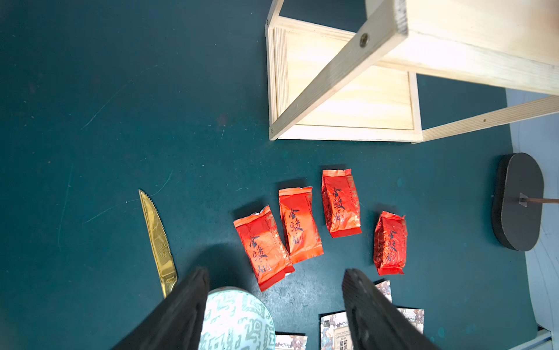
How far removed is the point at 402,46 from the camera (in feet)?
0.351

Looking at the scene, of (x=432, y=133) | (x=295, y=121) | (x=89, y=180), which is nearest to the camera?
(x=295, y=121)

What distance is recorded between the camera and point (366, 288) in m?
0.077

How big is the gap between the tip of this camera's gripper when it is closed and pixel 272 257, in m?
0.183

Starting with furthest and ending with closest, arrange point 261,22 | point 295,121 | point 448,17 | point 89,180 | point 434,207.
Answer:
1. point 434,207
2. point 261,22
3. point 89,180
4. point 295,121
5. point 448,17

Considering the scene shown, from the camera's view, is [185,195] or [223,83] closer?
[185,195]

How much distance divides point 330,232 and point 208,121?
0.802 ft

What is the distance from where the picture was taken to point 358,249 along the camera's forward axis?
34.1 cm

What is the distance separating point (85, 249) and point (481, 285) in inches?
27.82

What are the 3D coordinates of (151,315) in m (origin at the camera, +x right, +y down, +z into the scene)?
(-0.045, 0.049, 0.070)

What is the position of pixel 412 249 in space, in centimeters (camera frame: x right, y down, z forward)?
(26.2, 14.4, 37.5)

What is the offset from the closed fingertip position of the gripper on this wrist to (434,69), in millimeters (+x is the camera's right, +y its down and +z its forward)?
(96, -107, 24)

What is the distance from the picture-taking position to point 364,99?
346mm

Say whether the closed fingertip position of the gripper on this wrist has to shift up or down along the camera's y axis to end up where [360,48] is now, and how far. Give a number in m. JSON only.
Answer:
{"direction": "up", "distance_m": 0.116}

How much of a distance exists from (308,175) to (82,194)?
0.982 ft

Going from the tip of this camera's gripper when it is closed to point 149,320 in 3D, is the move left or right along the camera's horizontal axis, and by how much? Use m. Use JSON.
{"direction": "left", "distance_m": 0.044}

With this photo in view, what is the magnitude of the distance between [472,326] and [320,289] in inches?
14.40

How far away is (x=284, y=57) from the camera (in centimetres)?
30.4

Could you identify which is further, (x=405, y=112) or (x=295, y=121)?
(x=405, y=112)

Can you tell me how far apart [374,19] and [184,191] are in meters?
0.262

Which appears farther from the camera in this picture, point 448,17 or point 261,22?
point 261,22

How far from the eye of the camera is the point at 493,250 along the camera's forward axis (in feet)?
1.449

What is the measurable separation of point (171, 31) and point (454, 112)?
58.1 centimetres

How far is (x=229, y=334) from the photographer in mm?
258

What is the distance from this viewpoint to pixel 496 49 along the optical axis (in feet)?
0.460

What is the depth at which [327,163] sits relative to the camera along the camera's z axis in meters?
0.337

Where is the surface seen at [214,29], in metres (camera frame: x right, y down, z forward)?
(-0.095, -0.199, 0.298)
